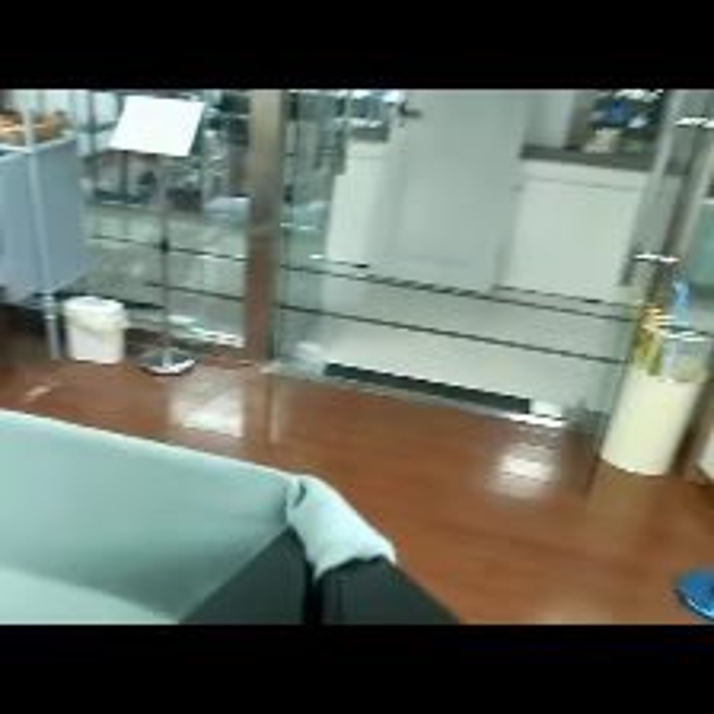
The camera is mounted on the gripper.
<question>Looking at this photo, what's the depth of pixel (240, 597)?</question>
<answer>I'd say 14.1 centimetres.</answer>
